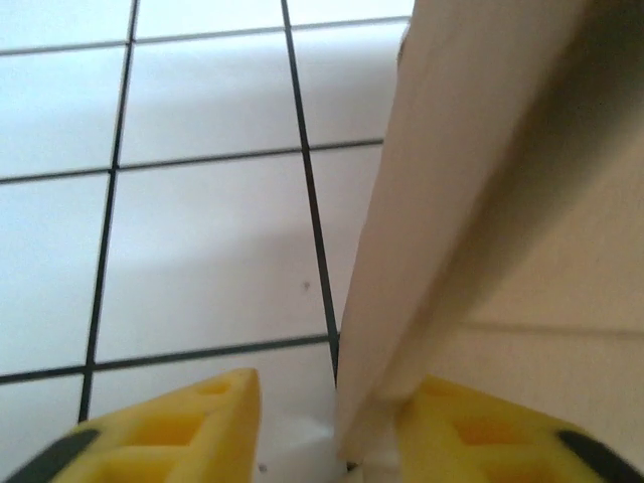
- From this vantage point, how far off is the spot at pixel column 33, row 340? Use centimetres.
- ~16.5 cm
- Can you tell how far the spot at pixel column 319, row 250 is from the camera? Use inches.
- ~7.2 in
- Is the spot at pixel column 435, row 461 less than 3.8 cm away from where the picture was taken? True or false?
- False
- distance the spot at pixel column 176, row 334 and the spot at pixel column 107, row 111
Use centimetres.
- ~14.0 cm
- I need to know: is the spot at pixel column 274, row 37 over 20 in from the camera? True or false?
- False
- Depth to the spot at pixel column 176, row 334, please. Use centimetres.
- ~16.6 cm
